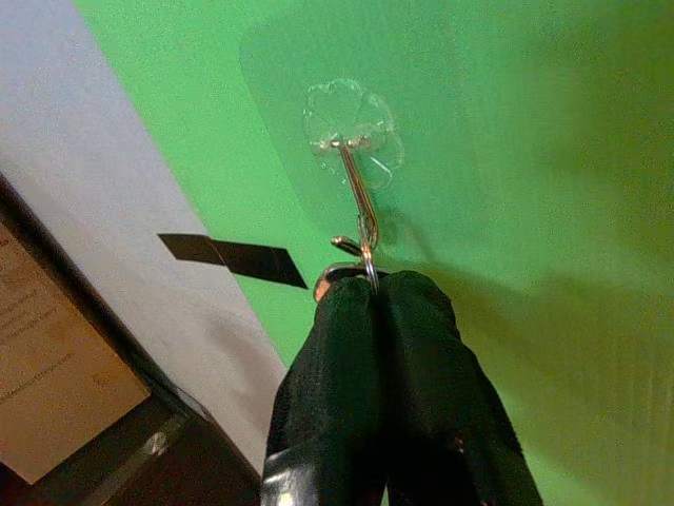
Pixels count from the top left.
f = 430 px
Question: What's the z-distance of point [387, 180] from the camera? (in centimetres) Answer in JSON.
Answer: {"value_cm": 9}

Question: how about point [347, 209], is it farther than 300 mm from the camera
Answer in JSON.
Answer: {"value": false}

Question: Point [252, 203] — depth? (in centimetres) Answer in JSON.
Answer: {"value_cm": 14}

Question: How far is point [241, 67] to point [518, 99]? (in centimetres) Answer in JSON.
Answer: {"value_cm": 6}

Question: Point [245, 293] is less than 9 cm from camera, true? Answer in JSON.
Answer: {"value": false}

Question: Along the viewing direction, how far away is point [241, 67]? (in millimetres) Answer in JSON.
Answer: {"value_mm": 101}

